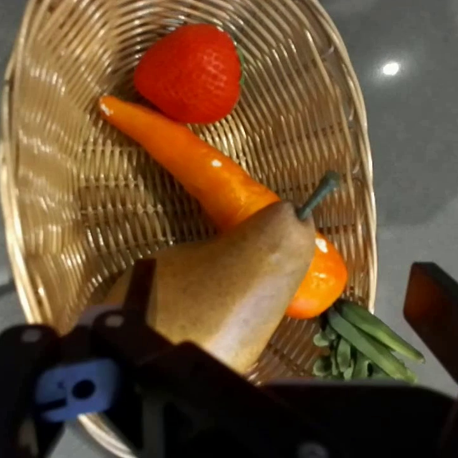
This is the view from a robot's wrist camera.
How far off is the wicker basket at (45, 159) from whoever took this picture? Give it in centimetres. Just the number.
19.2
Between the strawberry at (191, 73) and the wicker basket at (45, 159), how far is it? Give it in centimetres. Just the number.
7.1
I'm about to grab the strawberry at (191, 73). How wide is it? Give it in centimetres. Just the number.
4.7
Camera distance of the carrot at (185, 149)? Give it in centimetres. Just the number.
21.0
